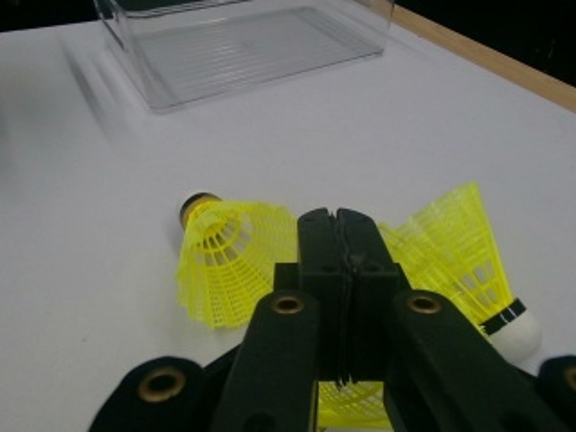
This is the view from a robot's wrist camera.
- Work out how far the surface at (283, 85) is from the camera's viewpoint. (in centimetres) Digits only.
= 36.0
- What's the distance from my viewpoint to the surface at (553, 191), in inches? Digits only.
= 10.7
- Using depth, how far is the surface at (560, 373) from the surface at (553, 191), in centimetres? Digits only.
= 26.7
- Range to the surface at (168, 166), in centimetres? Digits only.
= 27.5
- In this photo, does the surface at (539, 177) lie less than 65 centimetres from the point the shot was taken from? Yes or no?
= yes
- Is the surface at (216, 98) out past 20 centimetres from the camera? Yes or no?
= yes
